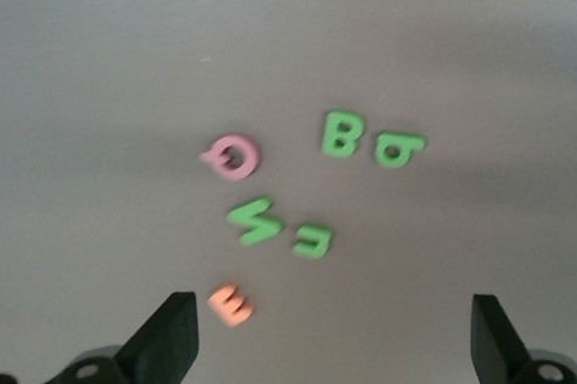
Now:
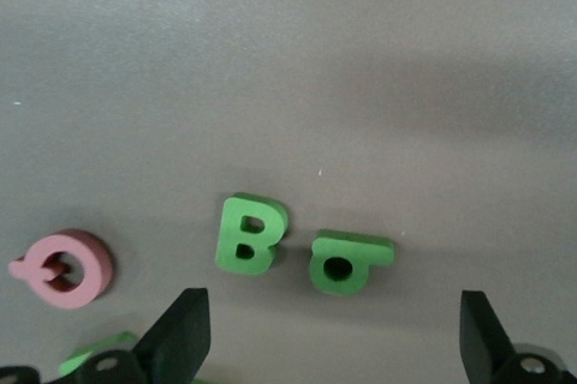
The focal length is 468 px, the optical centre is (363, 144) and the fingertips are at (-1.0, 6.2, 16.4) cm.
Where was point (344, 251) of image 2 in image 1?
[396, 142]
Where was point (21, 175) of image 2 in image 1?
[208, 101]
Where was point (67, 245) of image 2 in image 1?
[234, 142]
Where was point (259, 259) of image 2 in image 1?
[346, 148]
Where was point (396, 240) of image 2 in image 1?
[426, 135]
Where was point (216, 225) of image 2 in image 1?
[323, 128]
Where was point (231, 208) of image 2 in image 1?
[332, 118]
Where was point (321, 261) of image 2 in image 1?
[382, 148]
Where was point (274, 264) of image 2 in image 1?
[355, 150]
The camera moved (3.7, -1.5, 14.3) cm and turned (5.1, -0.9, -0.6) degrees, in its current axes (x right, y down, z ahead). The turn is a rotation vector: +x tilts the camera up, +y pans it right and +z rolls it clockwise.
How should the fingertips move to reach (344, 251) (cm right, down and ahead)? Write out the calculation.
Same point in image 1: (396, 142)
Lens distortion: small
With the camera's turn undone = (396, 142) rotated by (-5.1, 0.9, 0.6) degrees = (403, 184)
Disparity in y = 184 − 251 = -67 px
Pixels from centre = 184 − 144 = 40 px
Depth = (focal length × move down − pixels from centre × move ahead) ÷ disparity = (468 × (-1.5) − 40 × 14.3) ÷ (-67) = (-702 − 572) ÷ (-67) = -1274 ÷ (-67) = 19.0 cm
Right of the camera = (x − centre x) × depth ÷ focal length = (344 − 363) × 19.0 ÷ 468 = -0.8 cm
Down from the camera = (y − centre y) × depth ÷ focal length = (251 − 144) × 19.0 ÷ 468 = 4.3 cm
From the fingertips = (right, down, depth) − fingertips = (-0.8, 4.3, 19.0) − (-1.0, 6.2, 16.4) = (0.2, -1.9, 2.6) cm
Between the fingers? no
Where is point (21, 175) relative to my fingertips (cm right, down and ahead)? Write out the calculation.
Same point in image 1: (208, 101)
Lens distortion: small
With the camera's turn undone = (208, 101) rotated by (-5.1, 0.9, 0.6) degrees = (217, 141)
Disparity in x = 217 − 21 = 196 px
Pixels from centre = 217 − 363 = -146 px
Depth = (focal length × move right − pixels from centre × move ahead) ÷ disparity = (468 × 3.7 − (-146) × 14.3) ÷ 196 = (1731.6 − (-2087.8)) ÷ 196 = 3819.4 ÷ 196 = 19.5 cm
Right of the camera ≈ -14.5 cm
Down from the camera ≈ 1.3 cm
From the fingertips = (right, down, depth) − fingertips = (-14.5, 1.3, 19.5) − (-1.0, 6.2, 16.4) = (-13.5, -4.9, 3.1) cm
Between the fingers? no
